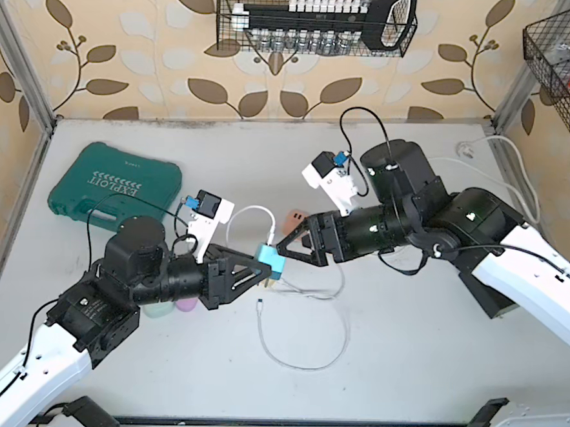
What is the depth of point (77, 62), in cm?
112.8
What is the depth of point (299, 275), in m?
0.952
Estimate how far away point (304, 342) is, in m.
0.877
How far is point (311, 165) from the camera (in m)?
0.650
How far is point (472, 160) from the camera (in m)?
1.143
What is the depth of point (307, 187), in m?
0.649
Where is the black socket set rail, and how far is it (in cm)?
(271, 28), 86.9 cm
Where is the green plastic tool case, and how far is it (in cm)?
(103, 186), 104.0 cm
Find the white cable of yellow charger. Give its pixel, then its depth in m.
(343, 307), 0.916 m
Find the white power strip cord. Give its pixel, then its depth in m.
(465, 149), 1.131 m
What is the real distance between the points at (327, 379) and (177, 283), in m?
0.407
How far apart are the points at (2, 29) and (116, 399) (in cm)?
79.5
